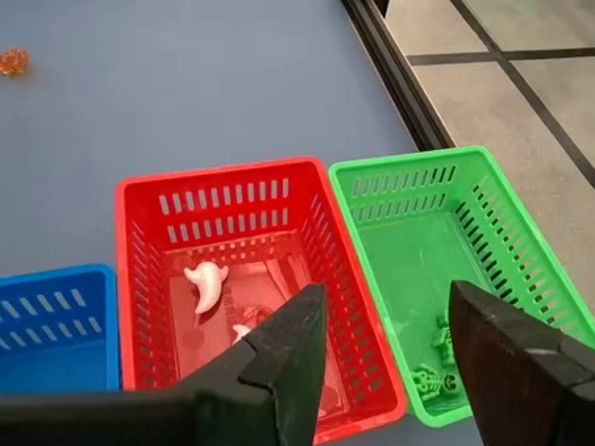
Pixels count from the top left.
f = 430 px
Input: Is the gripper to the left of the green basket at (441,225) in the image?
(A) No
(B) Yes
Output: B
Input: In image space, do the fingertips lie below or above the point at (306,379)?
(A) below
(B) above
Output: B
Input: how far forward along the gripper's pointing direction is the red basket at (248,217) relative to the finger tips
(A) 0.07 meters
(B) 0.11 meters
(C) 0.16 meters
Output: C
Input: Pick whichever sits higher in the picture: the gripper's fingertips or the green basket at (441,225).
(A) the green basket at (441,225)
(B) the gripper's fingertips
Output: A
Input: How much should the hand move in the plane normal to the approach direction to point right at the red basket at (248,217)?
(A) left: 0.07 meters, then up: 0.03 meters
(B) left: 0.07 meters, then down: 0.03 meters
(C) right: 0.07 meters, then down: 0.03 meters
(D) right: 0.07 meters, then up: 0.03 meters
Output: B
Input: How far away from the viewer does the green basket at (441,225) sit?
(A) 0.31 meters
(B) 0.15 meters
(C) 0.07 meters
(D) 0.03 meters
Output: A
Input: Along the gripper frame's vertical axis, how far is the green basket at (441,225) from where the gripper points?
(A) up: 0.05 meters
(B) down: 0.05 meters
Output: B
